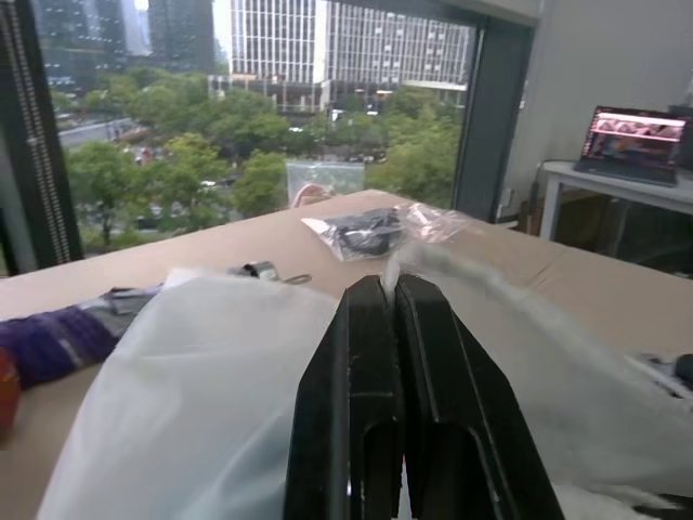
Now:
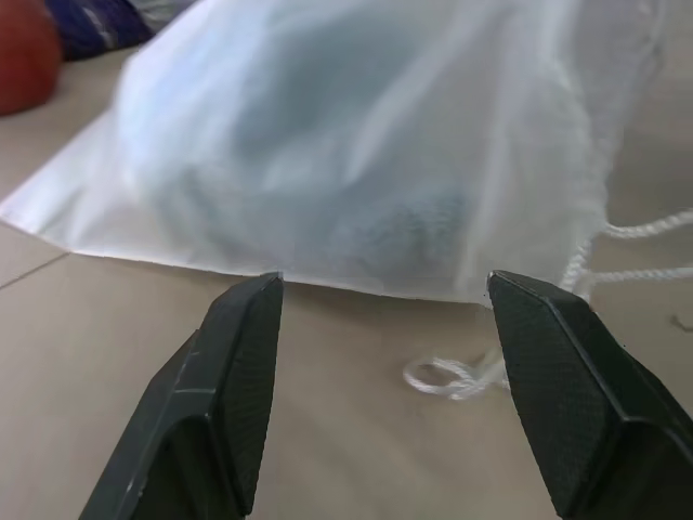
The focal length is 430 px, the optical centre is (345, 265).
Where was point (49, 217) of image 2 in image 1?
out of view
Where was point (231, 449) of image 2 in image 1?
on the gripper
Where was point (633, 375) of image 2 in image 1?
on the gripper
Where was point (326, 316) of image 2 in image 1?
out of view
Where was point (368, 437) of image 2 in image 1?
out of view
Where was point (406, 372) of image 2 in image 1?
out of view
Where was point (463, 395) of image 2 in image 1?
out of view
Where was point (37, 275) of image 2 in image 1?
out of view
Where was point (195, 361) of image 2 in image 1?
on the gripper
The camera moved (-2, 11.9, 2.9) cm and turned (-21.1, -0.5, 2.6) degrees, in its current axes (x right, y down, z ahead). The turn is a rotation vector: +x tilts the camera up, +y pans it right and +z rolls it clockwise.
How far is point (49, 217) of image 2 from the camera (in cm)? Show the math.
In image 1: out of view, so can't triangulate
Depth: about 17.2 cm
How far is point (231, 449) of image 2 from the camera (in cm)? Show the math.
In image 1: it moves with the camera, so can't triangulate
Depth: about 6.3 cm
